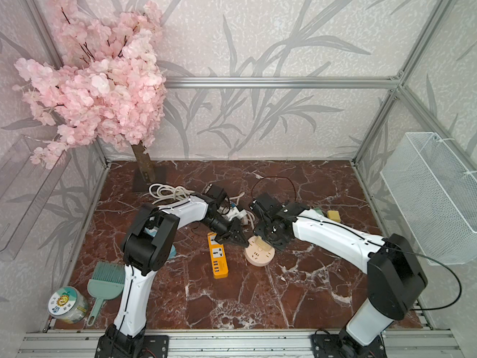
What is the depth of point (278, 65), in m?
0.941
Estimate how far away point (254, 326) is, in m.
0.794
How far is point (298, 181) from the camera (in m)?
1.154
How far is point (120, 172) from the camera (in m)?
1.188
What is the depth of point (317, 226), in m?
0.570
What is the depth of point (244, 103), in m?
1.057
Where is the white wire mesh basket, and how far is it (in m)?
(451, 214), 0.631 m
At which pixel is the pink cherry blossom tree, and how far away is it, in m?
(107, 87), 0.592 m
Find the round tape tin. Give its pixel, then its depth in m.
(68, 304), 0.753 m
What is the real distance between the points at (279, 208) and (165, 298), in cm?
46.5
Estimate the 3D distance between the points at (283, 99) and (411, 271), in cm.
75.2
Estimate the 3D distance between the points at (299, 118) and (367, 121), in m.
0.287
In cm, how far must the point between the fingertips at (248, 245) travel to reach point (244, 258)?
6.6
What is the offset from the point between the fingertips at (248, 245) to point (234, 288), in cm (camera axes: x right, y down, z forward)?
-5.0, 13.5, -2.4
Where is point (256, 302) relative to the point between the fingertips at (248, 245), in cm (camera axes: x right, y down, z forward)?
1.7, 16.8, -5.4
